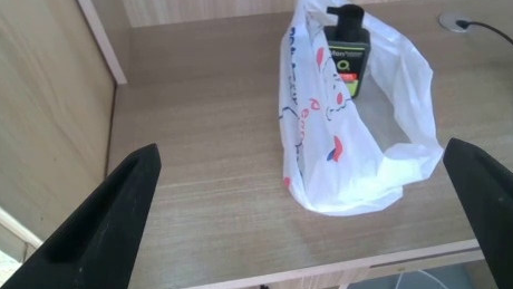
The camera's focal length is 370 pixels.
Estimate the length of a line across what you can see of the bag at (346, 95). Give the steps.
Physical size ≈ 20.1 cm
Endpoints: (278, 101), (430, 89)
Apparent size = √((430 - 278)² + (101 - 89)²) = 152 px
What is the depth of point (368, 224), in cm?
41.9
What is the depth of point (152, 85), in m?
0.552
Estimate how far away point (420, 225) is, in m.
0.417
